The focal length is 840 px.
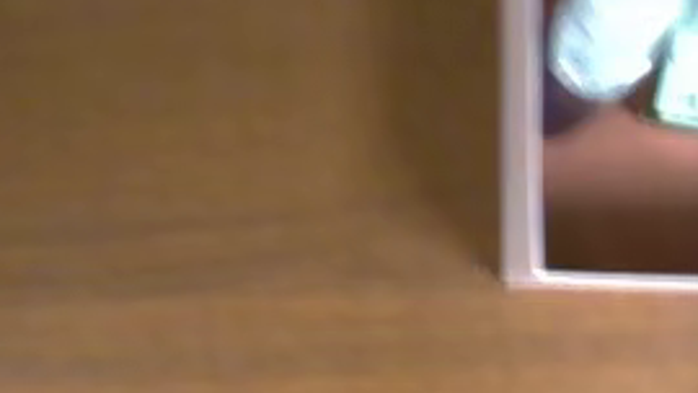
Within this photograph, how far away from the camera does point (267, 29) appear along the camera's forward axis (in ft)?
1.614

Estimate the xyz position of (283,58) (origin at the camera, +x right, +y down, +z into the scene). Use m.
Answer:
(-0.039, -0.079, 0.489)

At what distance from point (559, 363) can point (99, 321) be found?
0.256 metres

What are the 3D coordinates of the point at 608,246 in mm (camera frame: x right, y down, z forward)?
(140, 28, 462)

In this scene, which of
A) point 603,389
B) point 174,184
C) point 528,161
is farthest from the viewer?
point 174,184

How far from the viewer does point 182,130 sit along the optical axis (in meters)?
0.484

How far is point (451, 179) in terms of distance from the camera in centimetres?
47.2

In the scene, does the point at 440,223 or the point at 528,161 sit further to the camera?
the point at 440,223

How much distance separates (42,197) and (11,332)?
79mm

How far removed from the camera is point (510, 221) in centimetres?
44.0

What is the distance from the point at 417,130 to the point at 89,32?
203 millimetres

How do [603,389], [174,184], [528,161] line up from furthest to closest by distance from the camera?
[174,184] → [603,389] → [528,161]

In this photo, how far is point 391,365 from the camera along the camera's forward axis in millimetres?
457

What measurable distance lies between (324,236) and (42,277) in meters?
0.164

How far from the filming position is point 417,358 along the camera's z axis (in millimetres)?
457

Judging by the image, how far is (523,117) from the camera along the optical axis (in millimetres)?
413

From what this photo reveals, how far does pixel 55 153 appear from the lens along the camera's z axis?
48.6 cm

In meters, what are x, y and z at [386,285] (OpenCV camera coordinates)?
(0.020, 0.050, 0.464)

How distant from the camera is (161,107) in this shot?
1.598 ft

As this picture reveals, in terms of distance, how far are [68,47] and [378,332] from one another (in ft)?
0.813

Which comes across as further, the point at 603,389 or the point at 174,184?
the point at 174,184
